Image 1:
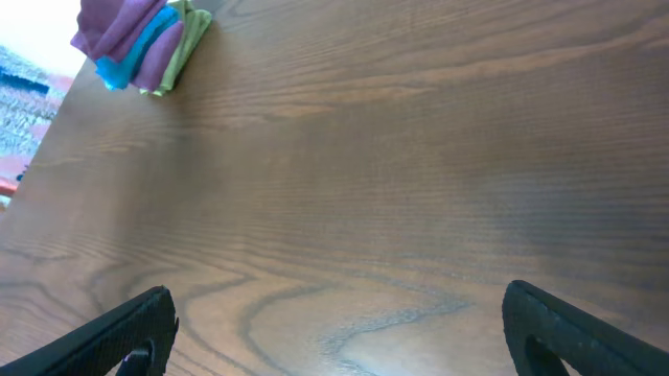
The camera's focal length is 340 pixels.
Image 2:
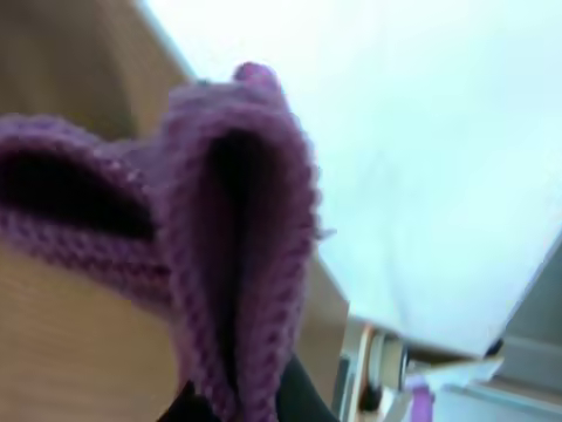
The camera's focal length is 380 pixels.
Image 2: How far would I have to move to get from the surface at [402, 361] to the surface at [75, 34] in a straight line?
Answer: 138.3 centimeters
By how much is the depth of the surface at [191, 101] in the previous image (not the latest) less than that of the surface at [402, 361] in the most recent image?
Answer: 82.3 centimeters
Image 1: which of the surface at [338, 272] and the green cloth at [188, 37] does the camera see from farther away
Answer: the green cloth at [188, 37]
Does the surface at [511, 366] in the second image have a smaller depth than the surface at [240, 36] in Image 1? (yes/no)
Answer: no
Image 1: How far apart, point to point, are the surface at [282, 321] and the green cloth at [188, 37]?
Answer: 50.7 centimeters
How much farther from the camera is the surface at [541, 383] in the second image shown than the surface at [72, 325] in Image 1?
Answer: 140.6 centimeters
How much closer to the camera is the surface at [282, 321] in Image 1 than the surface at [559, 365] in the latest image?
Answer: 146.0 centimeters
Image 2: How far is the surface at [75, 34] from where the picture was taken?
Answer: 24.1 centimeters
